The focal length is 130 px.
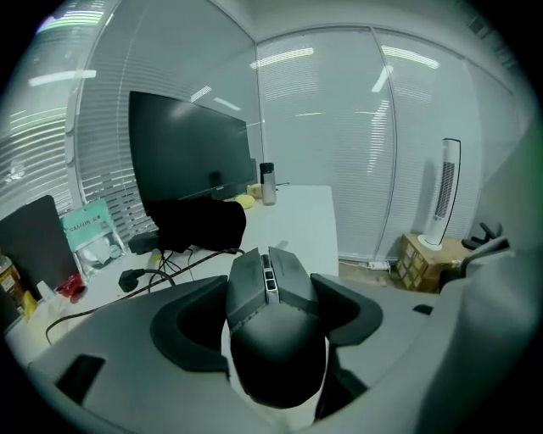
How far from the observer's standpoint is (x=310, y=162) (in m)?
1.038

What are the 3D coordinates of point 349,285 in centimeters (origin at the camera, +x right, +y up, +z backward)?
(4.6, -4.1, -6.1)

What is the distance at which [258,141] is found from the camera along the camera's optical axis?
1.071 meters

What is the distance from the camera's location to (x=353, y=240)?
1.109 m

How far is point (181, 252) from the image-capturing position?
0.243 metres

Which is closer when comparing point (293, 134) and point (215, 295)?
point (215, 295)

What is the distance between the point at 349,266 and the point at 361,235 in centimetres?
34.7

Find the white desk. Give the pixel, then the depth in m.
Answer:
(314, 213), 0.472 m

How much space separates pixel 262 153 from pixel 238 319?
1.286 m

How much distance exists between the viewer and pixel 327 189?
87.5 centimetres

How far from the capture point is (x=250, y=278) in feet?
0.294

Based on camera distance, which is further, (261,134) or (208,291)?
(261,134)

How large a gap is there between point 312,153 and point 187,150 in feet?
3.137

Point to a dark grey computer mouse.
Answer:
(270, 331)

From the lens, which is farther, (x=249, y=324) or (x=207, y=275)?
(x=207, y=275)

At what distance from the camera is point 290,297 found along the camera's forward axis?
0.073m

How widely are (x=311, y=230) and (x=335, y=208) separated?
2.880 feet

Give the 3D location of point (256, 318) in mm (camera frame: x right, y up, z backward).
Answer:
(-9, -65, -67)

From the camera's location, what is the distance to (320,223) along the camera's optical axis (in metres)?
0.391
